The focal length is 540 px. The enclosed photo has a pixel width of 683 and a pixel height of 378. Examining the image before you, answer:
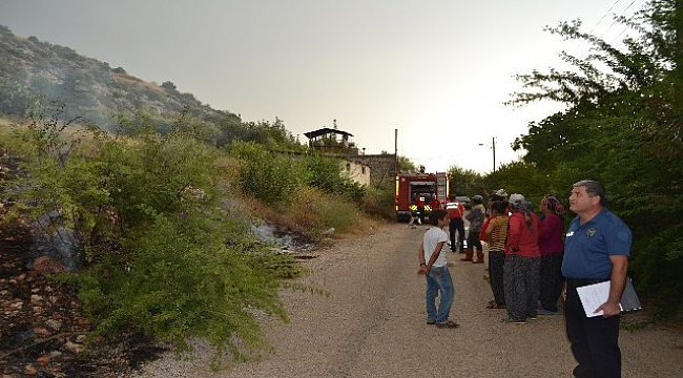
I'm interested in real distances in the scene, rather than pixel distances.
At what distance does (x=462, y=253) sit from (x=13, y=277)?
11.4 m

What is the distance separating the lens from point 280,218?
17359 mm

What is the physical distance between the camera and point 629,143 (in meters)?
6.39

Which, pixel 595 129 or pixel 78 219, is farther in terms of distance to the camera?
pixel 595 129

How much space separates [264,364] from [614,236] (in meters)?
3.48

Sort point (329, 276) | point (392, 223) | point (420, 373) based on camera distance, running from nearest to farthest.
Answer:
point (420, 373) < point (329, 276) < point (392, 223)

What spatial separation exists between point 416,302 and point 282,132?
40318 millimetres

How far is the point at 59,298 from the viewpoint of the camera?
20.7 ft

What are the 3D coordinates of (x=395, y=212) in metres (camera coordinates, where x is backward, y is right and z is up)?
(-31.17, 3.11, -1.36)

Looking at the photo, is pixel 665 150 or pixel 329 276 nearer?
pixel 665 150

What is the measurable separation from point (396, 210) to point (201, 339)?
23.6m

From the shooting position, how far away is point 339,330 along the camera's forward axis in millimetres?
6879

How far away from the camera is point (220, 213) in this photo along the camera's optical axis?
6762 mm

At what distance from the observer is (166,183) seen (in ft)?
22.1

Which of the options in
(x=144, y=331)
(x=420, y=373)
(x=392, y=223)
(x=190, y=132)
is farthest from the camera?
(x=392, y=223)

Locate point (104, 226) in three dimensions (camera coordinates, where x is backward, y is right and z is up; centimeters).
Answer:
(-655, -286, -45)

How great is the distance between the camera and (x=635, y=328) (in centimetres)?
648

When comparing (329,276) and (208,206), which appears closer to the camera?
(208,206)

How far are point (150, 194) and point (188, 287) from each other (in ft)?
4.50

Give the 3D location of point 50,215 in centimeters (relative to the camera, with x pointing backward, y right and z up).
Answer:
(-704, -377, -35)

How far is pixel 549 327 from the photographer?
7023 millimetres

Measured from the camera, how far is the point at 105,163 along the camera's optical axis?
665 cm

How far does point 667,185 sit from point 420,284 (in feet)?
16.3
